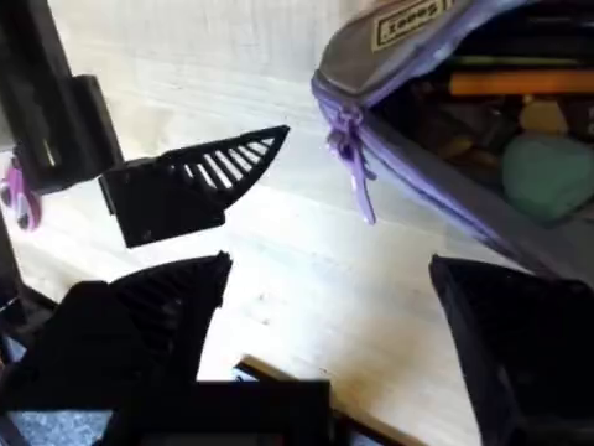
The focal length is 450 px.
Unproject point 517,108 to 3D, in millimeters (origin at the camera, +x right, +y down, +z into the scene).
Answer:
(109, -57, 217)

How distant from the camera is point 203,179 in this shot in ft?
0.852

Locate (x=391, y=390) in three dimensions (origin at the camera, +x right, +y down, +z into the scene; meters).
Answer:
(0.079, 0.141, 0.377)

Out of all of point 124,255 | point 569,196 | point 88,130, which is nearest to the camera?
point 569,196

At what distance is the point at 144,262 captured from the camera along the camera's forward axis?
1.737ft

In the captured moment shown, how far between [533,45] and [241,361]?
0.406 meters

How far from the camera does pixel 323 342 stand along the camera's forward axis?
403 millimetres

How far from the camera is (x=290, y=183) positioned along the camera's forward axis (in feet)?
1.160

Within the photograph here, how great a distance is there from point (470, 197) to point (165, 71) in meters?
0.291

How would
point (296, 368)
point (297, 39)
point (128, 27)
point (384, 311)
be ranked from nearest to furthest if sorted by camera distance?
point (297, 39)
point (384, 311)
point (128, 27)
point (296, 368)

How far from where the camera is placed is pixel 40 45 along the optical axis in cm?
20.7

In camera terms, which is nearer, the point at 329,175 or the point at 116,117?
the point at 329,175

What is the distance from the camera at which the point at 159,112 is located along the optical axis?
413 mm

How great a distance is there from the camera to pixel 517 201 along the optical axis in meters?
0.211

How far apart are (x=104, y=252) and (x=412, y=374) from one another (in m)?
0.406

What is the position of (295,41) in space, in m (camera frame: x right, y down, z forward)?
(-0.001, -0.122, 0.303)

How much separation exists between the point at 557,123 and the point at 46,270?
2.368 ft

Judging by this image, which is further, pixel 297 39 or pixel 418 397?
pixel 418 397

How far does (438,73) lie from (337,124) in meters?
0.071

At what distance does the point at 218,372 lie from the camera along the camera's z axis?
53.4cm

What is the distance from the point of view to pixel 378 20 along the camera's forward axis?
222 millimetres

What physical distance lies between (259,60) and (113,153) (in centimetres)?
13.2

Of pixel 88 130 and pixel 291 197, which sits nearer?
pixel 88 130
